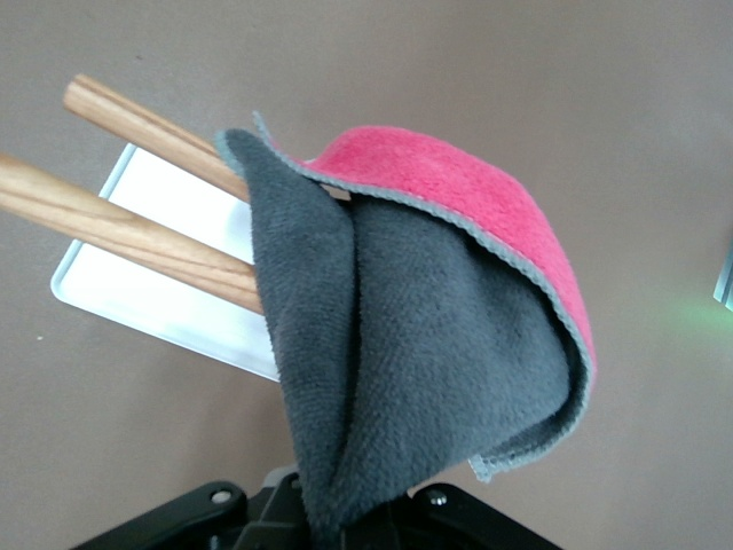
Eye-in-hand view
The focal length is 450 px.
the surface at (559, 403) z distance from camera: 11.8 cm
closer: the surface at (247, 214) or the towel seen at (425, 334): The towel seen at (425, 334)
